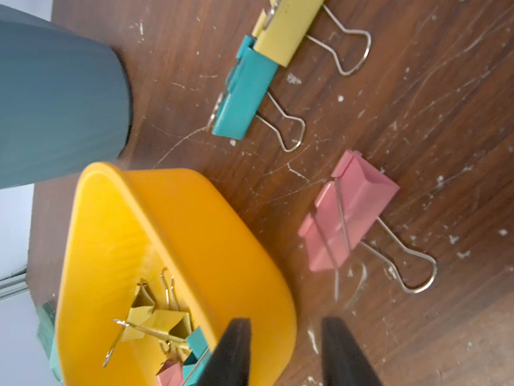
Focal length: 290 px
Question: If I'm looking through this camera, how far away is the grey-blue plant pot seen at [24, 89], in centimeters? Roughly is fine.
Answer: About 19 cm.

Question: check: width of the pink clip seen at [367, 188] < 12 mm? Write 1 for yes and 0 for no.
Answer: 0

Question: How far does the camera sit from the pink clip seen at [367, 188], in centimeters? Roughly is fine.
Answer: About 13 cm.

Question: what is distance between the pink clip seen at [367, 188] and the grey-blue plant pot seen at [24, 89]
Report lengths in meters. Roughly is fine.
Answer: About 0.22 m.

